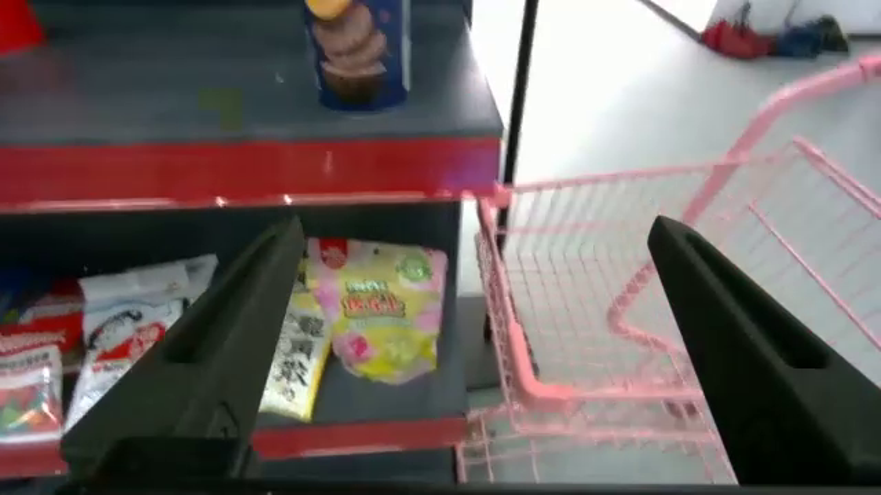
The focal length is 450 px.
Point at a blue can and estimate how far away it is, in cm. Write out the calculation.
Position in the image: (355, 55)
Endpoints: (315, 55), (410, 55)
Size in pixels = 410 - 315 = 95 px
Real size ≈ 6.0 cm
Distance from the camera = focal length · real size / size in pixels = 450 · 6.0 / 95 = 28.4 cm
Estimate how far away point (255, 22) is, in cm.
47.7
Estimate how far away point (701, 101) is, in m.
2.582
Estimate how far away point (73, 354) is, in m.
0.622
